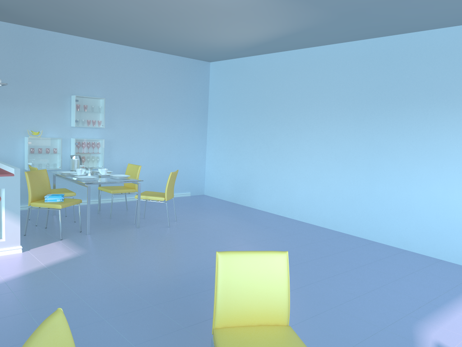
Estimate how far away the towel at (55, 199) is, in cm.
446.1
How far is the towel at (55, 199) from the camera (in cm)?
446.5
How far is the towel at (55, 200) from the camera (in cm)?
446.1
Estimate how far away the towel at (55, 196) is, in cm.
446.1
